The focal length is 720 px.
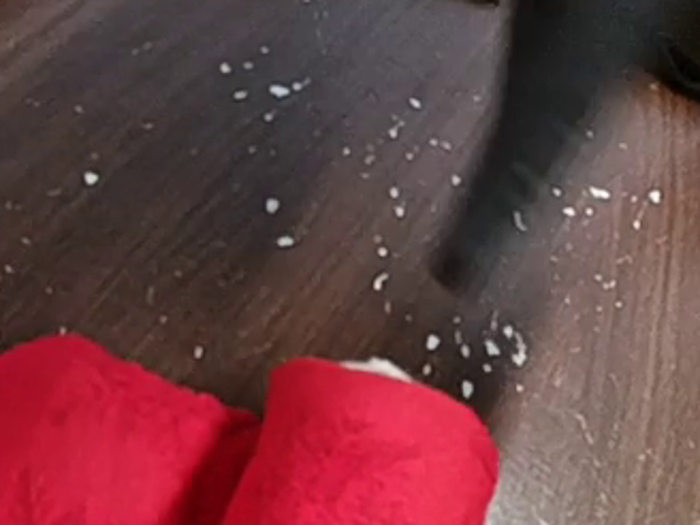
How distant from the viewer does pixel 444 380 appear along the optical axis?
0.158 meters

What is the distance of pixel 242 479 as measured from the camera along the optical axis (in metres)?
0.097

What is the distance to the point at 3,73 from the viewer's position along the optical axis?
5.94 inches

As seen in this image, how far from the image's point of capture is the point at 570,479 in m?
0.158

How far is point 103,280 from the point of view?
0.134 m

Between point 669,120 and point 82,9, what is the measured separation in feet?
0.780

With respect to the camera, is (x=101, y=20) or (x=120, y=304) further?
(x=101, y=20)

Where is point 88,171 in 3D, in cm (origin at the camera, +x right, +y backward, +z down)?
(-5.6, -14.7, -2.0)

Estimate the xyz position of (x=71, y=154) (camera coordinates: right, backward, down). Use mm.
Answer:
(-60, -147, -24)

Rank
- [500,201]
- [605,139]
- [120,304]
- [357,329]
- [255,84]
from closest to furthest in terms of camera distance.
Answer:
1. [500,201]
2. [120,304]
3. [357,329]
4. [255,84]
5. [605,139]

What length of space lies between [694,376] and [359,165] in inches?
4.71

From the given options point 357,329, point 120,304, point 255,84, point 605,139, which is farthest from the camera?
point 605,139

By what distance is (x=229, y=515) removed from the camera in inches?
3.63

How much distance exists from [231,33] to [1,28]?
0.208 ft

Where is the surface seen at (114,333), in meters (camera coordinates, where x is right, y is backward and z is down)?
(-0.044, -0.130, 0.013)

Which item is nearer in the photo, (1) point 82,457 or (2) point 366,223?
(1) point 82,457

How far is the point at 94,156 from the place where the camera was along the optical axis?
150 mm

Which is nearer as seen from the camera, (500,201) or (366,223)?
(500,201)

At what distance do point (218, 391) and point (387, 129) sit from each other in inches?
3.76

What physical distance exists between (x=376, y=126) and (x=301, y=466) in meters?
0.122

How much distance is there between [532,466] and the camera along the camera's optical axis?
0.155 metres

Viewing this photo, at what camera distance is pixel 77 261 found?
0.440ft
